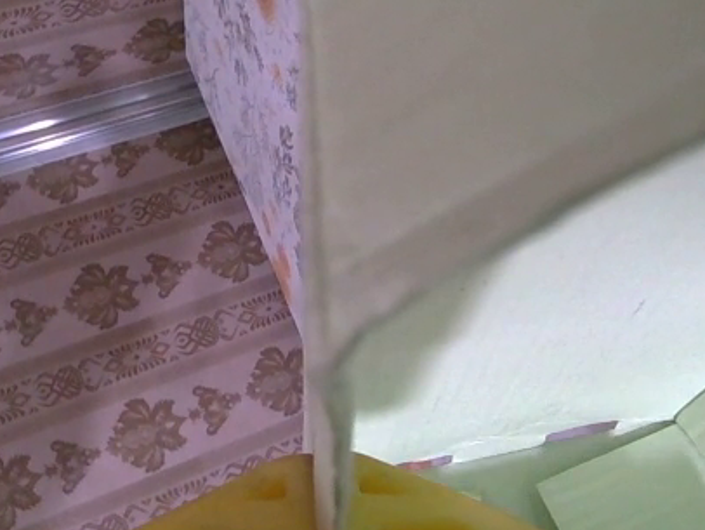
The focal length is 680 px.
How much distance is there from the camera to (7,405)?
60.7 cm

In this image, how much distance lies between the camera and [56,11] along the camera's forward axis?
21.92 inches

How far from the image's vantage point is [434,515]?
0.244 feet

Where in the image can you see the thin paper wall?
(483,79)

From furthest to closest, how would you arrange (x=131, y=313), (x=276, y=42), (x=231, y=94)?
(x=131, y=313) > (x=231, y=94) > (x=276, y=42)

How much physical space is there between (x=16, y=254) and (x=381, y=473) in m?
0.658

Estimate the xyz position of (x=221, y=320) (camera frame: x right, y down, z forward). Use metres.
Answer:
(-0.130, 0.055, 0.671)

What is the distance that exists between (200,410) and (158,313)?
0.103 m

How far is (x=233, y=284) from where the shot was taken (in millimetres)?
685

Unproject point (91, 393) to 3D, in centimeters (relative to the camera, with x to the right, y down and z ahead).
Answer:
(-24.4, 12.0, 62.6)

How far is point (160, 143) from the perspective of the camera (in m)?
0.717

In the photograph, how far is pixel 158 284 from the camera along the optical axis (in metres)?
0.670

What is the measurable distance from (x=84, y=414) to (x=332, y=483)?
0.609 m

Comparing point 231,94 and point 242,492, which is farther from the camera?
point 231,94

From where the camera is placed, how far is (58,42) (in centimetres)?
59.0

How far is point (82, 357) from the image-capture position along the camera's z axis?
634 millimetres

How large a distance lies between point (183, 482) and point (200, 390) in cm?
8.4

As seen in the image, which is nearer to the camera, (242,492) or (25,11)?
(242,492)
